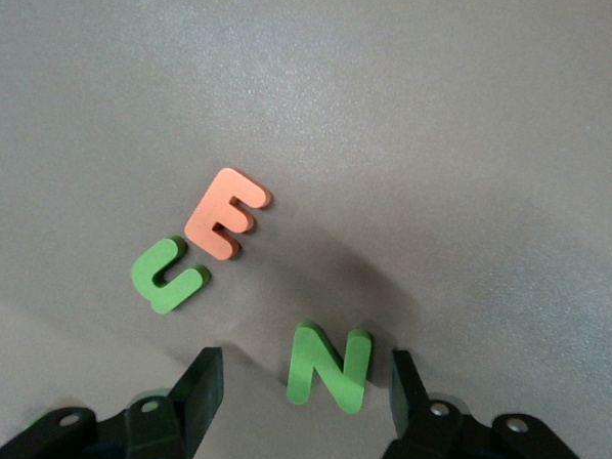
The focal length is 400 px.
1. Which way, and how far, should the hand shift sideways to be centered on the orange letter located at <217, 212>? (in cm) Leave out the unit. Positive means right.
-3.1
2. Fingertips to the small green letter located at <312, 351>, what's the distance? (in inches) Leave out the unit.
0.9
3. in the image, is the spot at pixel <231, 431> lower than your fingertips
yes
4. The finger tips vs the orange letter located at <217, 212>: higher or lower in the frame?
lower
